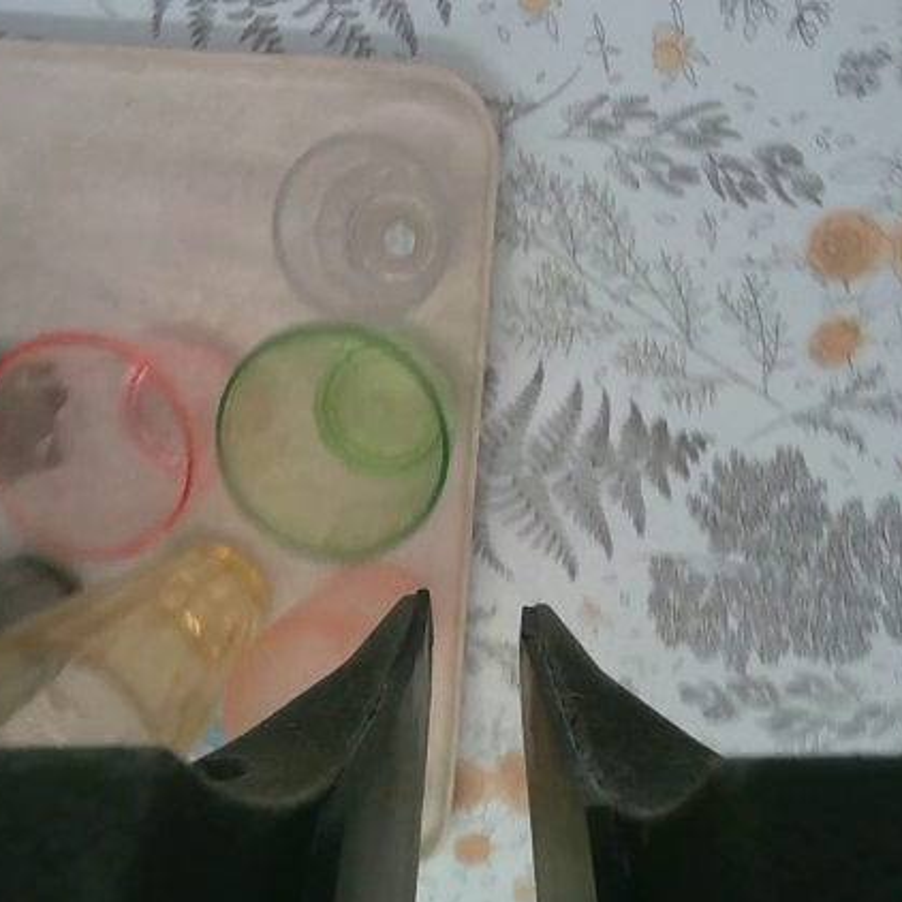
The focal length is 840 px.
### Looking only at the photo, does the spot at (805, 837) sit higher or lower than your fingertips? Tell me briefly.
In the photo, the spot at (805, 837) appears lower than the fingertips.

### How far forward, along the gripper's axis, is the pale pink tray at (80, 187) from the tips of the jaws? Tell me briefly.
26.3 cm from the fingertips.

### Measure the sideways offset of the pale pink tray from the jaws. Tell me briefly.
17.8 cm left.

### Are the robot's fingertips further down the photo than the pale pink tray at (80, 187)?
Yes.

